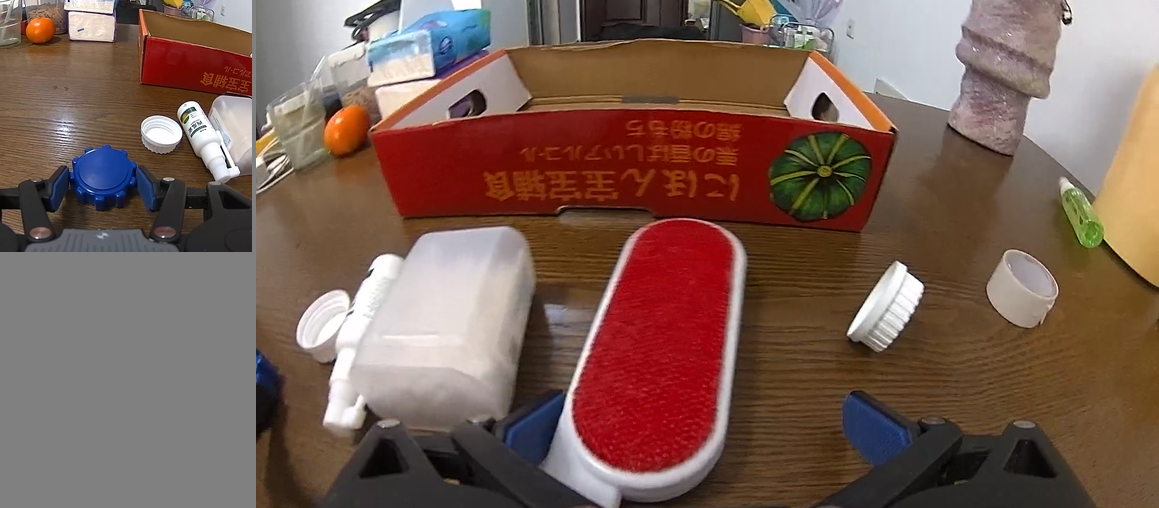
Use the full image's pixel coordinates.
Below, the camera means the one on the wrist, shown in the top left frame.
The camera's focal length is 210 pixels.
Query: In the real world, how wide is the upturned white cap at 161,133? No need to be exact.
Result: 4 cm
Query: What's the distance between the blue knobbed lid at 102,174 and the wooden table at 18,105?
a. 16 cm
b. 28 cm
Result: a
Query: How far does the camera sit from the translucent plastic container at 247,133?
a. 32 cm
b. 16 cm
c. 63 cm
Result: b
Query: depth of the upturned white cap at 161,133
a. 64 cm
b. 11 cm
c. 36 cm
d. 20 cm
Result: d
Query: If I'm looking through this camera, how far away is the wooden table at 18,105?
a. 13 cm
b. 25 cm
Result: b
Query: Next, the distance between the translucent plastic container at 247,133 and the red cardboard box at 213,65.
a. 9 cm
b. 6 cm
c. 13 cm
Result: c
